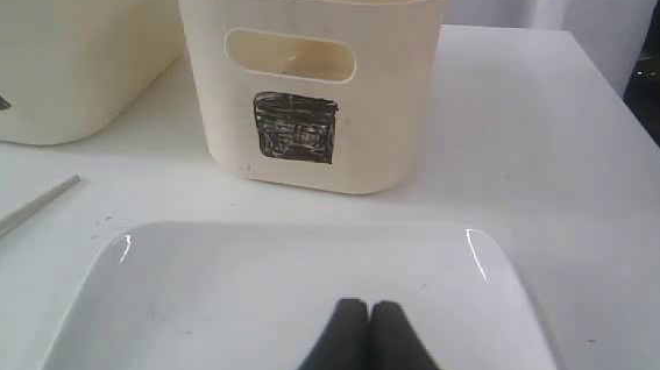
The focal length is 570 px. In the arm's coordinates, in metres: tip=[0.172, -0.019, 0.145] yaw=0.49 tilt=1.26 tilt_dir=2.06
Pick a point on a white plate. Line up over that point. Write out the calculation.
White plate: at (207, 314)
Spot straight below the gripper: below the picture
Error right in the picture ≈ -0.088 m
Error up in the picture ≈ 0.140 m
Picture right, in the arm's axes = (cos(yaw), sin(yaw)) = (cos(0.49), sin(0.49)) = (0.882, 0.471)
Picture up, in the arm's axes = (-sin(yaw), cos(yaw)) = (-0.471, 0.882)
Move = error right × picture right + error up × picture up = -0.088 × (0.882, 0.471) + 0.140 × (-0.471, 0.882) = (-0.144, 0.082) m
Target = tip + move = (0.172, -0.019) + (-0.144, 0.082) = (0.028, 0.063) m
Length of the move = √((-0.144)² + 0.082²) = 0.166 m
Lined up before the move (within 0.02 m)? 0.166 ≥ 0.02, so no
